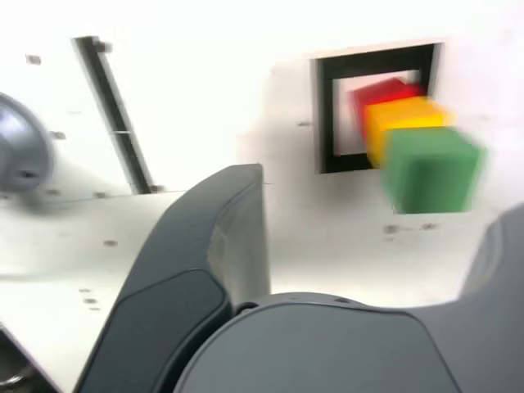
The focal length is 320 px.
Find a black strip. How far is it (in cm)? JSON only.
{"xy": [97, 67], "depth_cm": 26.6}
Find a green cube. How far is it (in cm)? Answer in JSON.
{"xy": [431, 164], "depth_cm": 17.0}
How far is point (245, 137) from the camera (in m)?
0.294
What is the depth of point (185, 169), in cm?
31.5
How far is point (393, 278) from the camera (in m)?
0.383
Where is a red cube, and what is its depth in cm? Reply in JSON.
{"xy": [391, 89], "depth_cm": 25.0}
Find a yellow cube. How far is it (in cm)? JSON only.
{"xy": [413, 112], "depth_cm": 21.3}
